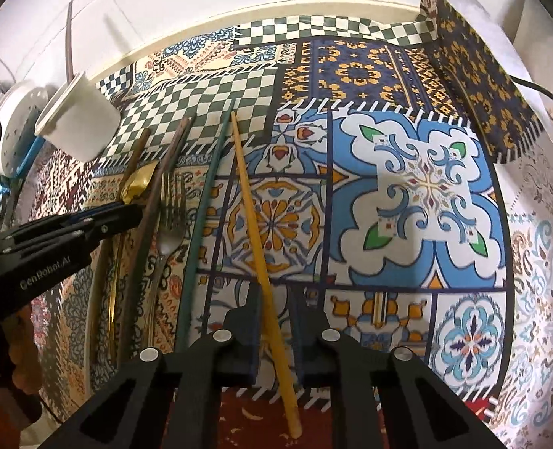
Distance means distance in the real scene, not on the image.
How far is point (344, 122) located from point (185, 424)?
0.609 ft

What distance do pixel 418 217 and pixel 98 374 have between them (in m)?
0.28

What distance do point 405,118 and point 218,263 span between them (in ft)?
0.57

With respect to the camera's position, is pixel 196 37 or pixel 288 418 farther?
pixel 196 37

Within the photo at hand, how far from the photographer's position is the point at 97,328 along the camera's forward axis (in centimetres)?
14.4

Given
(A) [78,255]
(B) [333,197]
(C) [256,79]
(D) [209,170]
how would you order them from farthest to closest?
(C) [256,79] > (D) [209,170] > (B) [333,197] > (A) [78,255]

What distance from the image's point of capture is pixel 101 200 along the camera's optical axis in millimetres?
190

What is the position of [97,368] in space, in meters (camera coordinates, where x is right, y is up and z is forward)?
(-0.157, -0.126, 0.132)

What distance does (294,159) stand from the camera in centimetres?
15.4

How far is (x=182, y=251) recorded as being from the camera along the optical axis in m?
0.15

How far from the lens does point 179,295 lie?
140mm

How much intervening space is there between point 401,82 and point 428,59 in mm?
78

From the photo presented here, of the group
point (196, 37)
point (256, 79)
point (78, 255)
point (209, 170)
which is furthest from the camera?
point (196, 37)

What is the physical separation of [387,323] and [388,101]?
16.4 centimetres

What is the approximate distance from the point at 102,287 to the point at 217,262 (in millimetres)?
116

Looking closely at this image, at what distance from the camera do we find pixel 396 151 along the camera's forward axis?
141 mm

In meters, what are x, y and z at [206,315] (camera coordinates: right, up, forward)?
(-0.043, -0.056, 0.133)

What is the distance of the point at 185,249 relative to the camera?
150mm

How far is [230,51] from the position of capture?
227mm

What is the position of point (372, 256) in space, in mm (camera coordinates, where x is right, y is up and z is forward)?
(54, -18, 125)

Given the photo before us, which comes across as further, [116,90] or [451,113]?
[116,90]

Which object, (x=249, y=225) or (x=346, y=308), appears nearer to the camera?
(x=346, y=308)

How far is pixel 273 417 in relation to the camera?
0.339 feet
